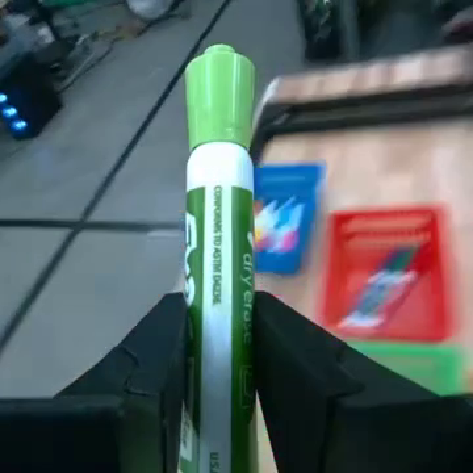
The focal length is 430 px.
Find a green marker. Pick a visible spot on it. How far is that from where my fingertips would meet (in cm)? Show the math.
Where the fingertips would meet: pixel (220, 315), depth ≈ 11.0 cm
Green marker: pixel (217, 264), depth ≈ 9.4 cm
Ahead = object depth - fingertip depth = 9.4 - 11.0 = -1.6 cm
Right of the fingertips ≈ -0.2 cm
Down from the fingertips ≈ -1.4 cm
Straight-line distance = √(ahead² + right² + down²) = √((-1.6)² + (-0.2)² + (-1.4)²) = 2.1 cm
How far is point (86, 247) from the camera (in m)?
2.190
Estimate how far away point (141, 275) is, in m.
1.888
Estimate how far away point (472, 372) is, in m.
0.371
